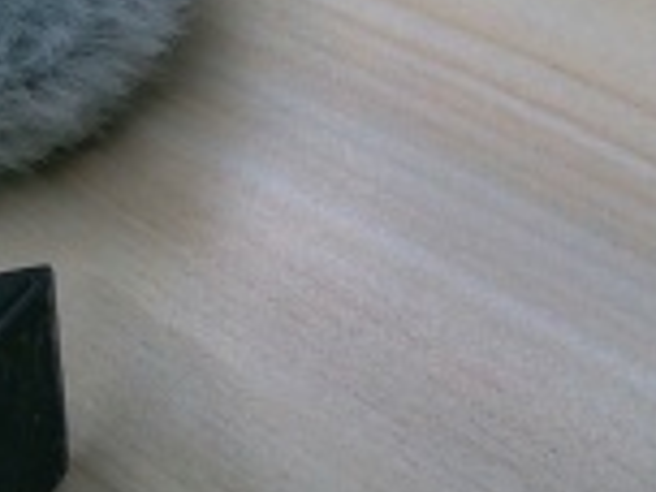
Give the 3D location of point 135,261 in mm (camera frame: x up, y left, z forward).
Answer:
(-2, 23, 114)

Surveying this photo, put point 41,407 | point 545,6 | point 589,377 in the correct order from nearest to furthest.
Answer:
1. point 41,407
2. point 589,377
3. point 545,6

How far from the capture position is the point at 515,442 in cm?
10.2

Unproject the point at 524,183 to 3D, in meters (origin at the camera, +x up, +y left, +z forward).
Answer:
(0.008, -0.025, 0.117)

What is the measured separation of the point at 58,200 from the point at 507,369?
0.192ft

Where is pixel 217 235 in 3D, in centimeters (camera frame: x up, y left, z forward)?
(0.1, 1.3, 11.5)

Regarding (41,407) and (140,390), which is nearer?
(41,407)

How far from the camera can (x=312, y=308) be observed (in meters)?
0.110

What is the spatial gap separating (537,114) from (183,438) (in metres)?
0.060

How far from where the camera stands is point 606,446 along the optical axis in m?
0.101

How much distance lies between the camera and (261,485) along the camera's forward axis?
3.97 inches

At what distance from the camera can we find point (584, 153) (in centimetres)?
11.8

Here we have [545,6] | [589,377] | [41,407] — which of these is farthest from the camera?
[545,6]

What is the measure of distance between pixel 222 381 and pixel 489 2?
65 millimetres

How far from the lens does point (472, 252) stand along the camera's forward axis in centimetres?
11.2

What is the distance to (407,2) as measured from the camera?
131 mm

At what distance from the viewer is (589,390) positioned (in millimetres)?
104

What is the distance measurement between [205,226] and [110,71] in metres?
0.022

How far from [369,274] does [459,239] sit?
12 mm

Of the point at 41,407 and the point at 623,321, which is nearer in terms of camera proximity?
the point at 41,407

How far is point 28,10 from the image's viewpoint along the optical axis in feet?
0.327

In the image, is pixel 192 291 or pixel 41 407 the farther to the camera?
pixel 192 291
